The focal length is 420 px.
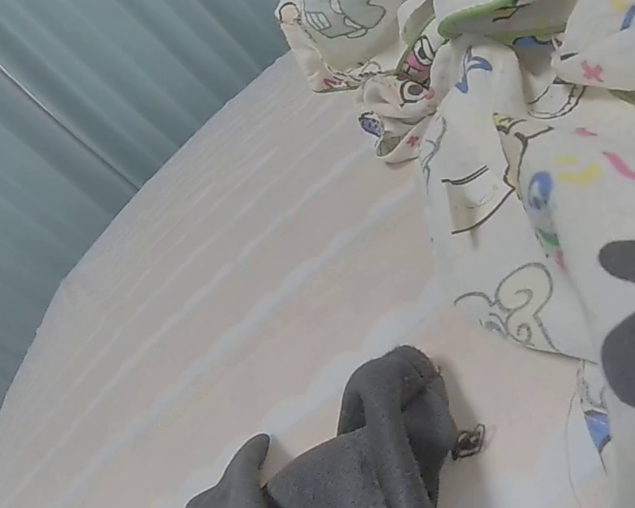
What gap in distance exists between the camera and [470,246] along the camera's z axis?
4.69 inches

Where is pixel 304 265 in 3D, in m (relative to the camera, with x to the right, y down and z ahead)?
(-0.007, 0.006, 0.224)

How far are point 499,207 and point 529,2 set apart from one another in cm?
6.8

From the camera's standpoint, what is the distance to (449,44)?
155mm

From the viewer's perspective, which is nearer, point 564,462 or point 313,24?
point 564,462

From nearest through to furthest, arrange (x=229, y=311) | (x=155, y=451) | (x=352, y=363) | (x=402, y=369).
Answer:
(x=402, y=369)
(x=352, y=363)
(x=155, y=451)
(x=229, y=311)

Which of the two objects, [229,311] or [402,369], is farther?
[229,311]

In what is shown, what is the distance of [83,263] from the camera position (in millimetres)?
1127

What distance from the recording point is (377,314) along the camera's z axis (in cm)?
15.9

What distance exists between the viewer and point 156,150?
1.46 metres

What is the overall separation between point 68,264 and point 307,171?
5.262ft

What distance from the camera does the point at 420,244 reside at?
0.558ft

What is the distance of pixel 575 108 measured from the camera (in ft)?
0.34

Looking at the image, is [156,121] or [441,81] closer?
[441,81]

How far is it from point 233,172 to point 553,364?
0.43 meters

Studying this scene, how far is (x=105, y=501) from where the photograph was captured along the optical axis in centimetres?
21.7

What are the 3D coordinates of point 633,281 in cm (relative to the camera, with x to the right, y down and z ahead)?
(4.4, 0.2, 4.9)

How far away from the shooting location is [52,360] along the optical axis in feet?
2.01

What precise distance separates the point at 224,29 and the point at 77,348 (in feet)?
3.82

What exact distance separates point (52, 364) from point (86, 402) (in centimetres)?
31.8

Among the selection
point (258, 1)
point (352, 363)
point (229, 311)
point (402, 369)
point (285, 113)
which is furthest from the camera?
point (258, 1)

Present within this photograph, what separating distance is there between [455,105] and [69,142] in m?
1.59

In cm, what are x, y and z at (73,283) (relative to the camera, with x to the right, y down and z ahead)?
(-61.0, 5.4, 100.8)
